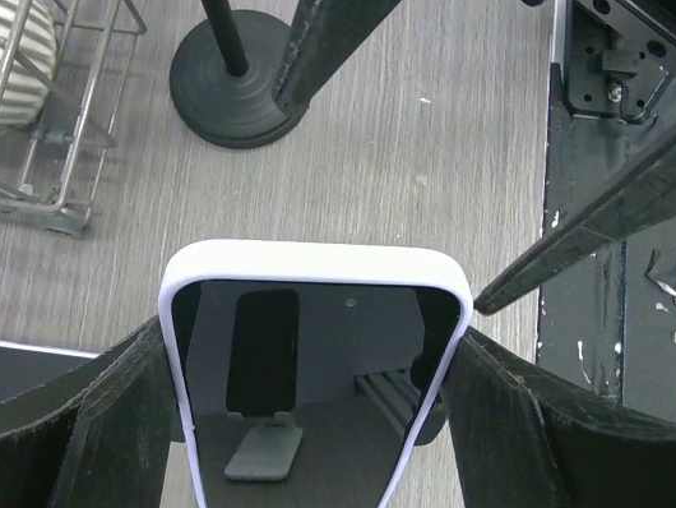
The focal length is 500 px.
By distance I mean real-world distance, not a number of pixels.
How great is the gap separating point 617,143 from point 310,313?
1.192 ft

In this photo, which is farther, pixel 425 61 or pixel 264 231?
pixel 425 61

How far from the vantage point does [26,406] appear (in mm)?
80

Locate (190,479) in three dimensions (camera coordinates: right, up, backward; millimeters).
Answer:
(-23, -35, -75)

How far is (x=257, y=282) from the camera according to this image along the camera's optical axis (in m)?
0.111

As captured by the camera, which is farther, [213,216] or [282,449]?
[213,216]

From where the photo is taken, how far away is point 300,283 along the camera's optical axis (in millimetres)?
112

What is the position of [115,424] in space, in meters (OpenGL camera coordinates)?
(-0.032, -0.024, -0.069)

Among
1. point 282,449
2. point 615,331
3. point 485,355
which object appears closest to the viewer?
point 485,355

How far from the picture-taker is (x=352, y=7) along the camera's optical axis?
144 mm

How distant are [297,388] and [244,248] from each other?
0.050m

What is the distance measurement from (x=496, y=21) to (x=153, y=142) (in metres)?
0.290

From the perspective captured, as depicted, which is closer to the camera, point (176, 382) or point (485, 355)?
point (176, 382)

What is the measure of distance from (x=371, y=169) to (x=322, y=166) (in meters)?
0.038

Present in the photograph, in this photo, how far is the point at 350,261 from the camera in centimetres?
11.3

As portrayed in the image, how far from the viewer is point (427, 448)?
8.5 cm

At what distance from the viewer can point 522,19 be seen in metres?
0.409

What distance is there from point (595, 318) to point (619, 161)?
0.123 m

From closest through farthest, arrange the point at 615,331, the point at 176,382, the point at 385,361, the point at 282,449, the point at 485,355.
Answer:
the point at 176,382, the point at 485,355, the point at 385,361, the point at 282,449, the point at 615,331

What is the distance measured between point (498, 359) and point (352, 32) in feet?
0.345

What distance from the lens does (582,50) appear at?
0.393 m

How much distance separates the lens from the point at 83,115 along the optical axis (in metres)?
0.289

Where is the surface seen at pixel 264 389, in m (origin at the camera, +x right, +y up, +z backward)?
(-0.021, -0.039, -0.141)
